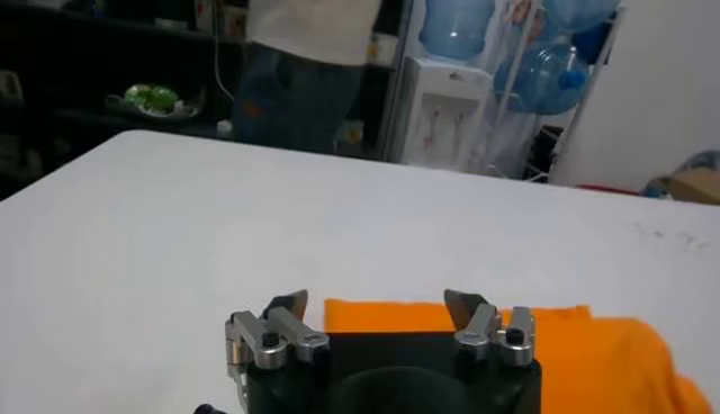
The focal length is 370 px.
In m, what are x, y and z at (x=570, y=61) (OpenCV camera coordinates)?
(0.837, -0.601, 1.477)

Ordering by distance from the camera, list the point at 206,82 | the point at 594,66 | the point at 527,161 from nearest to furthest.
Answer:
1. the point at 594,66
2. the point at 206,82
3. the point at 527,161

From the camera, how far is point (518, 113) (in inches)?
75.34

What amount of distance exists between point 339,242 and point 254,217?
107 millimetres

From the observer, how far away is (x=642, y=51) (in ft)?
5.934

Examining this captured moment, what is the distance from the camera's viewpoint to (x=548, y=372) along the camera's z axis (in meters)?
0.285

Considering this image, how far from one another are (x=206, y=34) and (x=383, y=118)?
0.850m

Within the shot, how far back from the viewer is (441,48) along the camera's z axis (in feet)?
4.841

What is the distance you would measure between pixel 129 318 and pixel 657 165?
265.0 cm

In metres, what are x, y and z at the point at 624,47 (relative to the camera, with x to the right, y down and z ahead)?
(1.284, -0.797, 1.795)

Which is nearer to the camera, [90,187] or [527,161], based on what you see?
[90,187]

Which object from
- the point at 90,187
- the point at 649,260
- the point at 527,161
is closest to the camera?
the point at 90,187

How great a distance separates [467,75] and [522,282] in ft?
3.936

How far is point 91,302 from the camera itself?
29.3 centimetres

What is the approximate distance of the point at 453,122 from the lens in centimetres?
153.2

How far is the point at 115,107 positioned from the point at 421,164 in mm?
1325

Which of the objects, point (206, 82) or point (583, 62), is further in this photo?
point (206, 82)

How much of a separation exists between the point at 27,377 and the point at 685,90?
264.1cm

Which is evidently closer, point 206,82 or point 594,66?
point 594,66

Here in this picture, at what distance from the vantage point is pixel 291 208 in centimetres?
47.1

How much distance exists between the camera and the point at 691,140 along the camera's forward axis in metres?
2.050

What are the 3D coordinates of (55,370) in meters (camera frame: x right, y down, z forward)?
(-0.202, 0.105, 0.240)

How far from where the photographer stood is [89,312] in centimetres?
28.4
